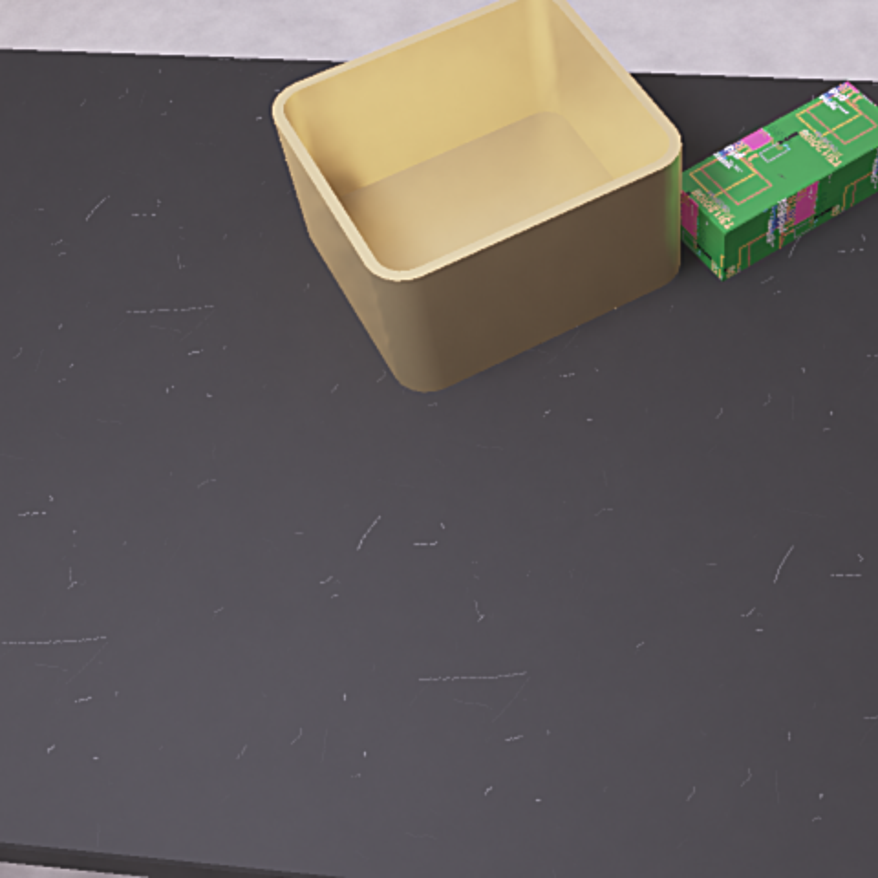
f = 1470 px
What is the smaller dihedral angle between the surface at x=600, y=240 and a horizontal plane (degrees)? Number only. 90
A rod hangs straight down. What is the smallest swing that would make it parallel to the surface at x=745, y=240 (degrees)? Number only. 0
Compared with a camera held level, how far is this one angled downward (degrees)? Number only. 55
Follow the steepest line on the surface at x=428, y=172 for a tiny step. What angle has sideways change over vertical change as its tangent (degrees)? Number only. 90
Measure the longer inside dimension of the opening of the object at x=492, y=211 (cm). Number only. 18.1
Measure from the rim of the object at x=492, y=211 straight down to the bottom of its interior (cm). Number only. 9.5
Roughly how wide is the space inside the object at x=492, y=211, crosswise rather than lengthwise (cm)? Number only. 16.2
